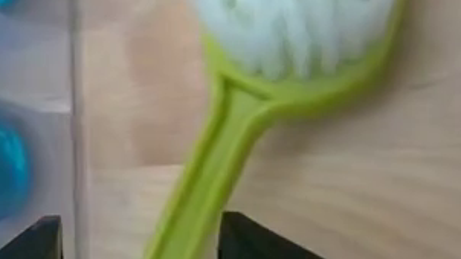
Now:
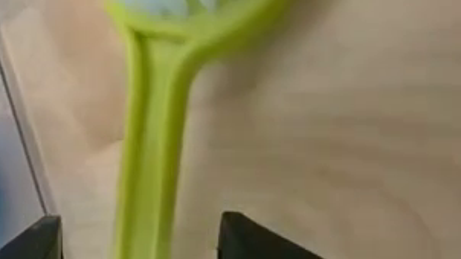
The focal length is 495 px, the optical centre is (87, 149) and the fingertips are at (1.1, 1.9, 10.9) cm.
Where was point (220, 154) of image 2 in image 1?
[257, 200]
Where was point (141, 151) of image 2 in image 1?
[194, 179]
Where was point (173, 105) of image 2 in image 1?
[239, 151]
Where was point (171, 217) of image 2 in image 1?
[206, 245]
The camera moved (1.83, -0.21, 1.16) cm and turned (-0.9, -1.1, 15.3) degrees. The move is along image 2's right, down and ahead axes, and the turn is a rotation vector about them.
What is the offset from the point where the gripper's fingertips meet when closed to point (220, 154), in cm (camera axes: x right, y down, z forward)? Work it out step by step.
In image 1: (257, 200)
Lens distortion: small
Corrected for the turn = (257, 200) rotated by (0.9, 1.1, -15.3) degrees = (274, 144)
Disparity in x = 274 - 220 = 54 px
Pixels from centre = 274 - 87 = 187 px
Depth = (focal length · move right - pixels from centre · move ahead) / disparity = (495 · 1.83 - 187 · 1.16) / 54 = (905.85 - 216.92) / 54 = 688.93 / 54 = 12.8 cm
Right of the camera = (x - centre x) · depth / focal length = (220 - 87) · 12.8 / 495 = 3.4 cm
Down from the camera = (y - centre y) · depth / focal length = (154 - 149) · 12.8 / 495 = 0.1 cm
From the fingertips = (right, down, depth) - fingertips = (3.4, 0.1, 12.8) - (1.1, 1.9, 10.9) = (2.3, -1.8, 1.9) cm
Between the fingers? no
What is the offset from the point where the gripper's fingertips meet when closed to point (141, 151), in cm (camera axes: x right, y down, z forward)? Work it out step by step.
In image 1: (194, 179)
Lens distortion: small
Corrected for the turn = (194, 179) rotated by (0.9, 1.1, -15.3) degrees = (207, 141)
Disparity in x = 207 - 141 = 66 px
Pixels from centre = 207 - 87 = 120 px
Depth = (focal length · move right - pixels from centre · move ahead) / disparity = (495 · 1.83 - 120 · 1.16) / 66 = (905.85 - 139.2) / 66 = 766.65 / 66 = 11.6 cm
Right of the camera = (x - centre x) · depth / focal length = (141 - 87) · 11.6 / 495 = 1.3 cm
Down from the camera = (y - centre y) · depth / focal length = (151 - 149) · 11.6 / 495 = 0.0 cm
From the fingertips = (right, down, depth) - fingertips = (1.3, 0.0, 11.6) - (1.1, 1.9, 10.9) = (0.2, -1.9, 0.7) cm
Between the fingers? maybe
